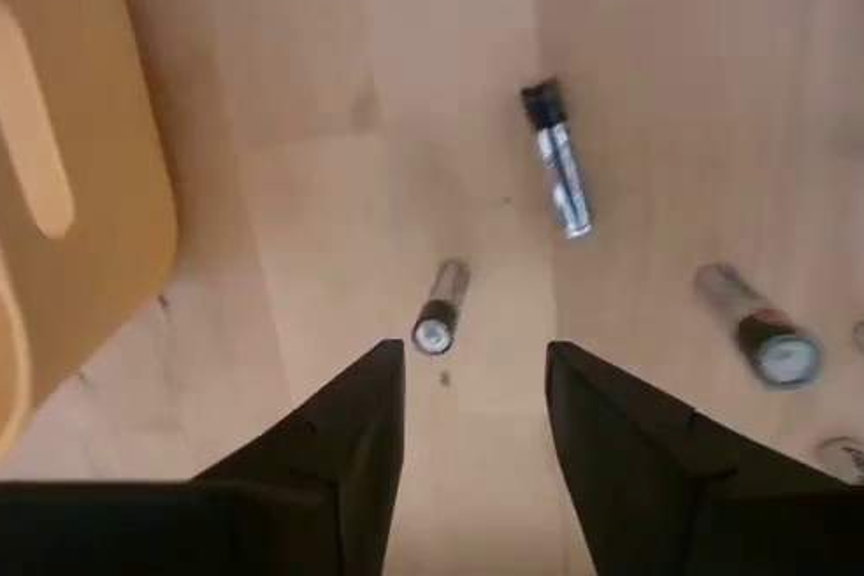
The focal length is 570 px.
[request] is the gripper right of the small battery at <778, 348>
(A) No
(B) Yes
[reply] A
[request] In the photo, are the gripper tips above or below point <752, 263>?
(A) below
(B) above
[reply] A
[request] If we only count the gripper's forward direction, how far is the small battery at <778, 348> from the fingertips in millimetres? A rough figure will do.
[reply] 10 mm
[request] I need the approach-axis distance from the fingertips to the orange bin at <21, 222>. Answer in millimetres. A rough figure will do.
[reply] 18 mm
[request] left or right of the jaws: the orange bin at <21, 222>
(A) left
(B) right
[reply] A
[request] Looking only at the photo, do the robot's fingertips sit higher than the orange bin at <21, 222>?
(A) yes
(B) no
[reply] B
